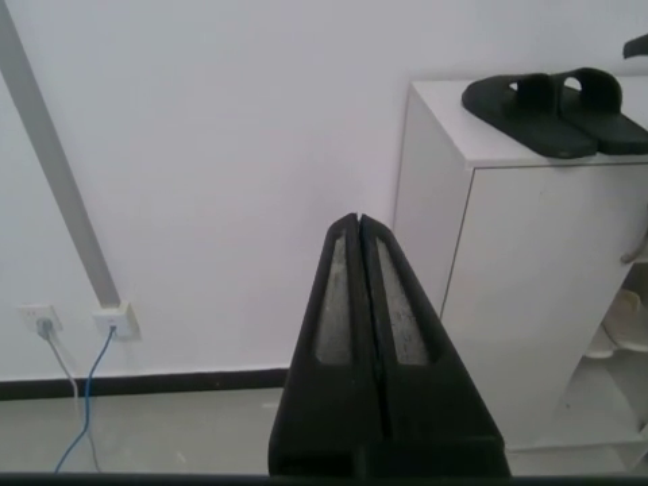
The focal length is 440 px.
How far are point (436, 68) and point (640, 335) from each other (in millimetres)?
554

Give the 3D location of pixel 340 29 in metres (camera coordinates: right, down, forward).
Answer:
(0.022, -0.276, 0.575)

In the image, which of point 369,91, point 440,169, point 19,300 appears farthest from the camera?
point 19,300

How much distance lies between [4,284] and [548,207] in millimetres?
870

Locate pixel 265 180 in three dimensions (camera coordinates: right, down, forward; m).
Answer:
(-0.092, -0.098, 0.693)

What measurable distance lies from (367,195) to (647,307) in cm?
54.5

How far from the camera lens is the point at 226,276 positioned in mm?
802

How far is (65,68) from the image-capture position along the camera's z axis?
22.61 inches

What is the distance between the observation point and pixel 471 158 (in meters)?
0.416

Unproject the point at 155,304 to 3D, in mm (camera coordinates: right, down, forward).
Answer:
(-317, 116, 832)

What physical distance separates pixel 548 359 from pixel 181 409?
2.429 feet

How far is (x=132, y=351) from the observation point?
905mm

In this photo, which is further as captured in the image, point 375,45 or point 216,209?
point 216,209

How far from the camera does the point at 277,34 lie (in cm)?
57.2

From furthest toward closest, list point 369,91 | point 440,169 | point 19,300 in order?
point 19,300 → point 369,91 → point 440,169

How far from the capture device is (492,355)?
23.71 inches

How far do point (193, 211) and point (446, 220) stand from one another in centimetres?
41.1

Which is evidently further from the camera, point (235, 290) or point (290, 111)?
point (235, 290)

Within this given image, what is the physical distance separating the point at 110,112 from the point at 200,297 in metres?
0.363

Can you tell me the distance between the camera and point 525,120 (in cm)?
46.1

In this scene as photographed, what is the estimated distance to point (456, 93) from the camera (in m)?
0.564

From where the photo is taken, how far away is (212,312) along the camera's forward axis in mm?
857
